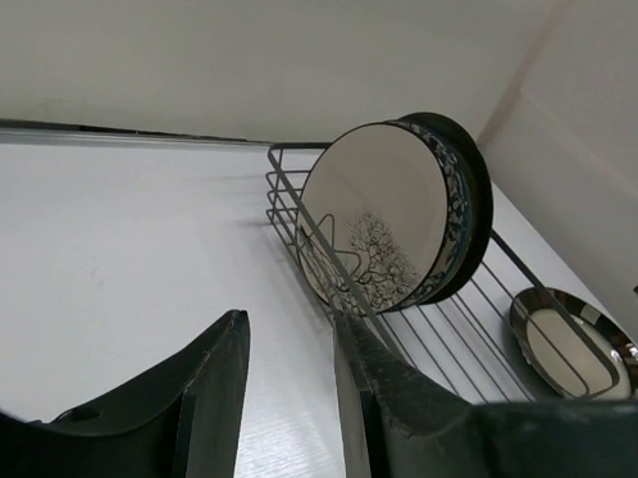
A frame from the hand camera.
**If I'm looking through this camera, how far away is point (438, 403)? Tell me briefly.**
Roughly 3.0 inches from the viewpoint.

**which is deeper point (278, 360) or point (614, 386)
Tell me briefly.**
Point (614, 386), I'd say.

**Find out if point (529, 21) is farther than 20 inches from the camera
Return a boolean.**
true

**Find the distance between point (205, 420) and the camera. Tell me briefly.**
The depth is 3.6 inches.

